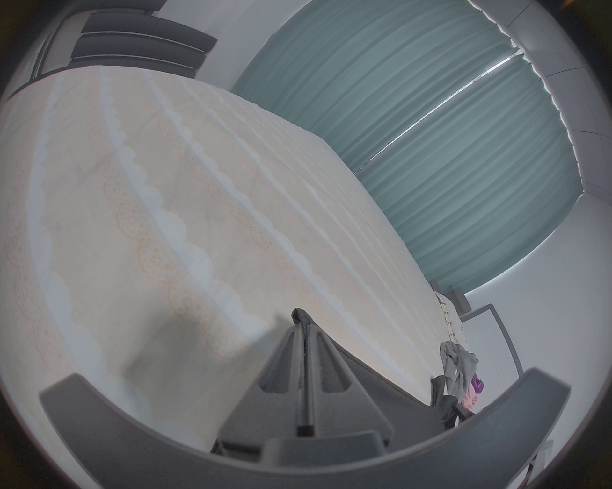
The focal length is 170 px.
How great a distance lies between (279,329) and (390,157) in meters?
1.436

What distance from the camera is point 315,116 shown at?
1.196 metres

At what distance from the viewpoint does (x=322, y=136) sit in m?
1.251

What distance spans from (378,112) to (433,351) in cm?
150.6

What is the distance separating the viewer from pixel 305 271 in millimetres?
162

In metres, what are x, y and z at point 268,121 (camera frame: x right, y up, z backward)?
(-0.098, 0.324, -0.367)

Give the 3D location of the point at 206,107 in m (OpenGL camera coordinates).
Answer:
(-0.160, 0.222, -0.194)

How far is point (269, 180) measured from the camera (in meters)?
0.203

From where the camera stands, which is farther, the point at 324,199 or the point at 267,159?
the point at 324,199

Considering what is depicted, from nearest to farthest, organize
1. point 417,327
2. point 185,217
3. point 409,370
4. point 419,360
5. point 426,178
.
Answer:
point 185,217
point 409,370
point 419,360
point 417,327
point 426,178

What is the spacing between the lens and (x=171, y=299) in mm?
71

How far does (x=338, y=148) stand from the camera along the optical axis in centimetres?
124.5

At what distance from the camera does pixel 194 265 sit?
0.296 ft

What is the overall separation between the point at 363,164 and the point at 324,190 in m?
1.127

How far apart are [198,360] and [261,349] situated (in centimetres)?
4.0

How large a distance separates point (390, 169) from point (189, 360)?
1480 millimetres

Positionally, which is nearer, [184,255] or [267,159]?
[184,255]

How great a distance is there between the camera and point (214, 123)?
0.611 feet

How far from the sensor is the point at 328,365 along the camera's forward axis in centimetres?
6.0

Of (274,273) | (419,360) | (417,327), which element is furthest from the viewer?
(417,327)

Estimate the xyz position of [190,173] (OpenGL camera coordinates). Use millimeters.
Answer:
(-100, 62, -120)

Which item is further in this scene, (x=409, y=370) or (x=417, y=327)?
(x=417, y=327)

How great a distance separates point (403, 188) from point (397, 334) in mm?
1297
